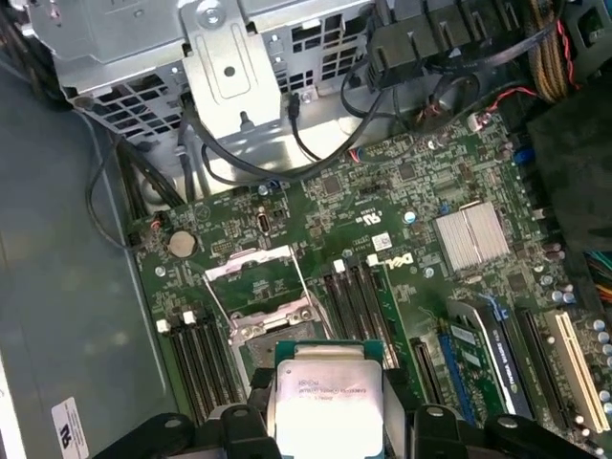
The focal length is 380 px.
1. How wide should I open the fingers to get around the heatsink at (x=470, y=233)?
Approx. 1.7 inches.
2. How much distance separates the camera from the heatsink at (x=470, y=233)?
Approx. 10.9 inches.
